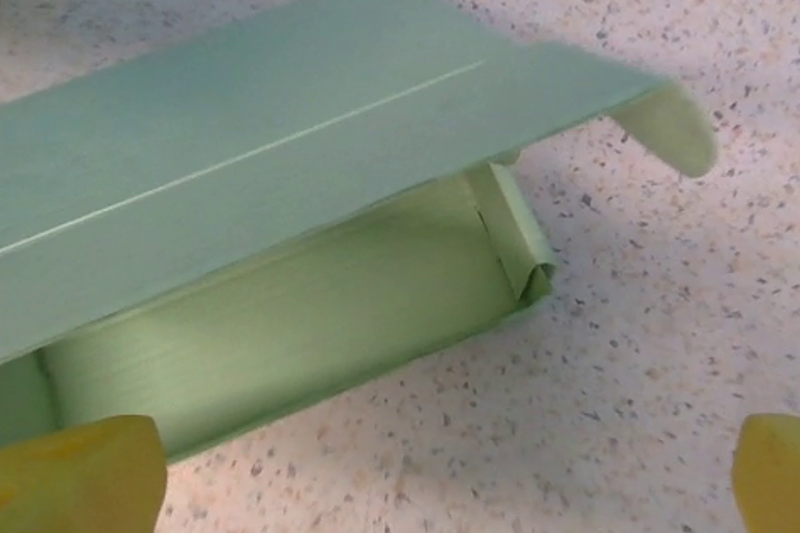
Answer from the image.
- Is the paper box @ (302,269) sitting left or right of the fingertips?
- Left
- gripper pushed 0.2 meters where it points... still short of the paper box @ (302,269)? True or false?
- False
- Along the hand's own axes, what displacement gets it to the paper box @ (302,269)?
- 0.045 meters to the left, 0.039 meters down, 0.110 meters forward
